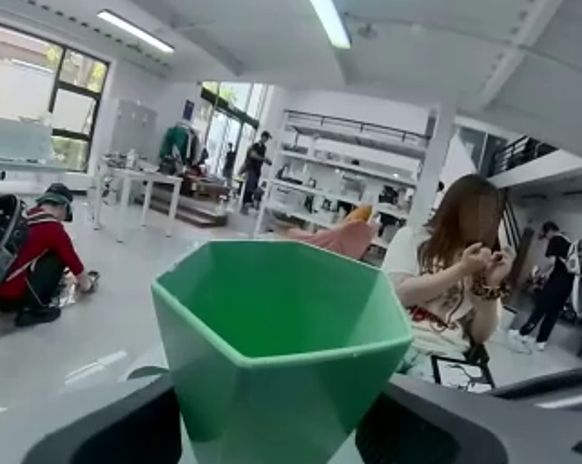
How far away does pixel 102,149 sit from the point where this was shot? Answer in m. 4.05 m.
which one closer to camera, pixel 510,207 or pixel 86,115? Pixel 86,115.
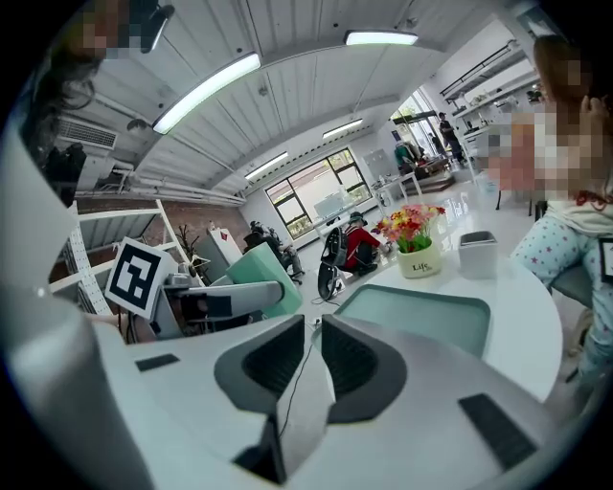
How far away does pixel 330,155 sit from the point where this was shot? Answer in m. 4.33 m.
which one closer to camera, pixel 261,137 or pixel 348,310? Pixel 348,310.
